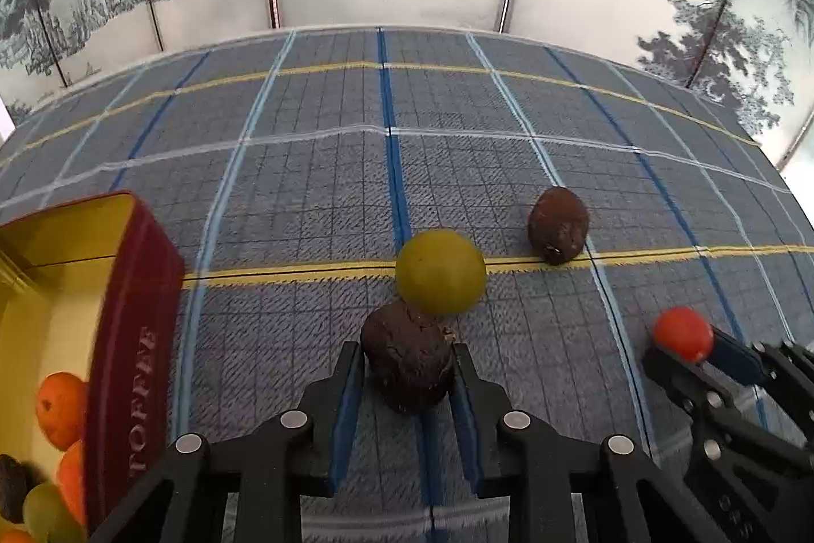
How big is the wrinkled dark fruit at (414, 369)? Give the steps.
Real size ≈ 3.8 cm
Edges: (388, 303), (429, 407)
Size in the image = sqrt((429 - 388)^2 + (407 - 303)^2) = 112 px
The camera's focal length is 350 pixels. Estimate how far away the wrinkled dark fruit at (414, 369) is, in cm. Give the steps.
Distance = focal length * real size / size in the image = 350 * 3.8 / 112 = 11.9 cm
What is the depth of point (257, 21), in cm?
60.5
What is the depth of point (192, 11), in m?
0.605
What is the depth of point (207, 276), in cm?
15.4
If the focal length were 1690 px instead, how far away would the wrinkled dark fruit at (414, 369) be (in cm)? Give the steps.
Distance = focal length * real size / size in the image = 1690 * 3.8 / 112 = 57.3 cm
